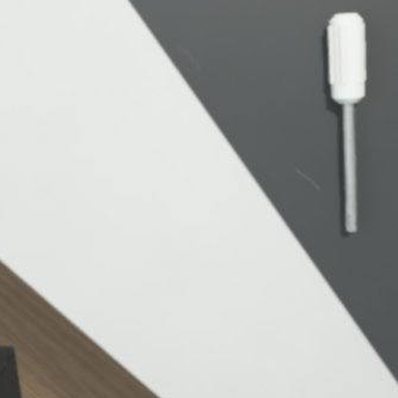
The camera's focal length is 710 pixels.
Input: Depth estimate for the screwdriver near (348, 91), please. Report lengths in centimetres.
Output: 33.6
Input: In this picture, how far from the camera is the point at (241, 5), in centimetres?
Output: 33.9
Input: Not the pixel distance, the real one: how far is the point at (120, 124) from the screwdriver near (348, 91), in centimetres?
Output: 11.4
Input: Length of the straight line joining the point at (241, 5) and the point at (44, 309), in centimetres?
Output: 101.1
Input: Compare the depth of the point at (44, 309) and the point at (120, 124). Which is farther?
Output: point at (44, 309)
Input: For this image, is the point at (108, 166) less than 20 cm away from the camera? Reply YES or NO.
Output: NO
